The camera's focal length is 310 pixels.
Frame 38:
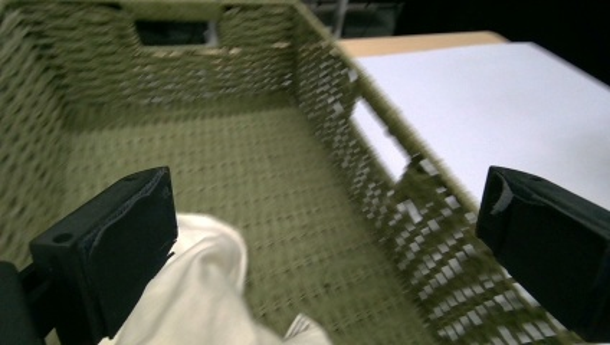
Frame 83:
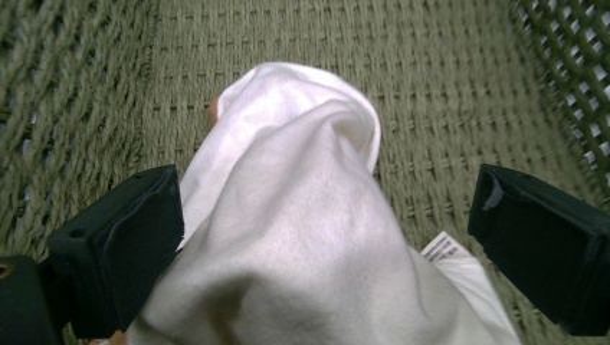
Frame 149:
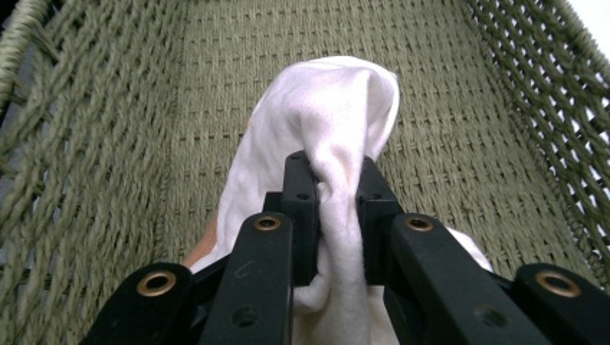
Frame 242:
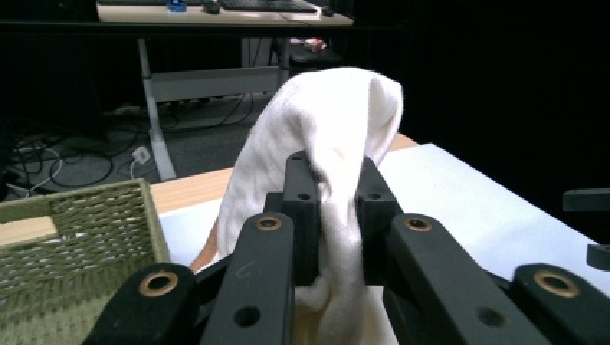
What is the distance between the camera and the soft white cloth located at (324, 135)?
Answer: The soft white cloth located at (324, 135) sits about 3.9 inches away.
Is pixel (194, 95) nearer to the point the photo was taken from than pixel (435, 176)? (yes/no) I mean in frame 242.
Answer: No
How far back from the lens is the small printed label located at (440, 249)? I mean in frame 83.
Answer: 6.2 inches from the camera.
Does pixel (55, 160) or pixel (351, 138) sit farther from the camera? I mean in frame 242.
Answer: Pixel (55, 160), by depth.
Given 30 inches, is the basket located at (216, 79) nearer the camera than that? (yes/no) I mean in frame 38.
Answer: Yes
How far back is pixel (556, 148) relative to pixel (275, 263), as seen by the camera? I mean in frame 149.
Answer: About 5.4 inches.
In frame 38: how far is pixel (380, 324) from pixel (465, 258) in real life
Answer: Around 3.4 inches.
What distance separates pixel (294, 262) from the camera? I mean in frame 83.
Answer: It's 3.1 inches away.
